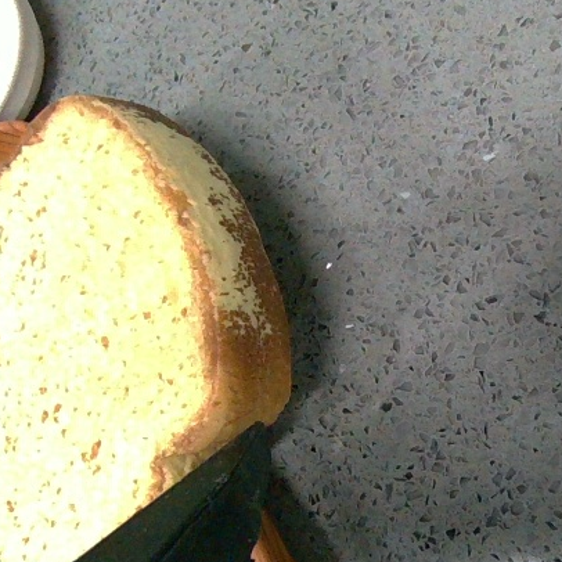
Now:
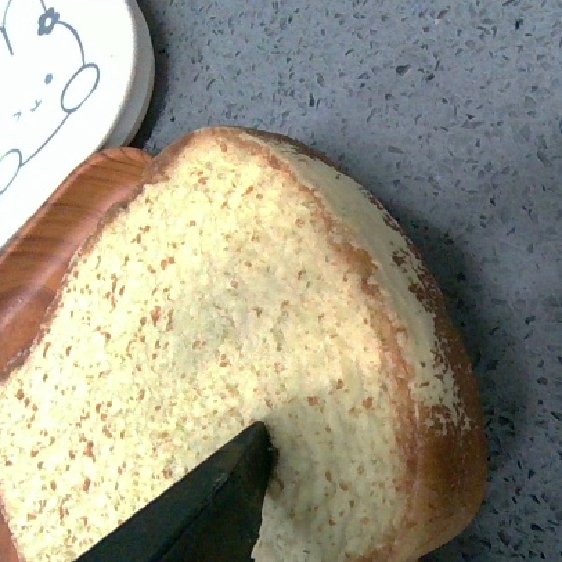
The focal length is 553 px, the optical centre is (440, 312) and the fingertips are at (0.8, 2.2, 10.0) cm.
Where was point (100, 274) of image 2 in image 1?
out of view
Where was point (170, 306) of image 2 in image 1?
[44, 248]
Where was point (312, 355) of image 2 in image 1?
[145, 278]
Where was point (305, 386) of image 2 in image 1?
[141, 304]
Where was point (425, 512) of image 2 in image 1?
[227, 394]
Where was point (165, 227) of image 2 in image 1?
[39, 182]
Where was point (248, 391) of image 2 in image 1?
[101, 313]
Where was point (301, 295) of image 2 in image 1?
[137, 231]
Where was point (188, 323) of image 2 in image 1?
[57, 261]
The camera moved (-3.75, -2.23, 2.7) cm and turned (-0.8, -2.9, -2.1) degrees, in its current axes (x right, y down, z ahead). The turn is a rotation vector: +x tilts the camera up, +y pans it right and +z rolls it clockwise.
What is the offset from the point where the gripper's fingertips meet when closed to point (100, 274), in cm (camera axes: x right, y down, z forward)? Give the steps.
Match in image 1: out of view, so can't triangulate
Depth by eye: about 12.7 cm
Right of the camera = (x - centre x) * depth / focal length = (100 - 440) * 12.7 / 553 = -7.8 cm
Down from the camera = (y - centre y) * depth / focal length = (274 - 312) * 12.7 / 553 = -0.9 cm
Offset = (right, down, depth) - fingertips = (-7.8, -0.9, 12.7) - (0.8, 2.2, 10.0) = (-8.6, -3.1, 2.7) cm
Between the fingers? no
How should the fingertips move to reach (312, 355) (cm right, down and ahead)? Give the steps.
Match in image 1: (145, 278)
Lens distortion: small
With the camera's turn undone = (145, 278) rotated by (0.8, 2.9, 2.1) degrees = (181, 261)
Shift in x = 181 - 312 = -131 px
Pixels from centre = 181 - 440 = -259 px
Depth = (focal length * move right - pixels from centre * move ahead) / shift = (553 * (-3.75) - (-259) * 2.7) / (-131) = (-2073.75 - (-699.3)) / (-131) = -1374.45 / (-131) = 10.5 cm
Right of the camera = (x - centre x) * depth / focal length = (312 - 440) * 10.5 / 553 = -2.4 cm
Down from the camera = (y - centre y) * depth / focal length = (355 - 312) * 10.5 / 553 = 0.8 cm
Offset = (right, down, depth) - fingertips = (-2.4, 0.8, 10.5) - (0.8, 2.2, 10.0) = (-3.2, -1.4, 0.5) cm
Between the fingers? maybe
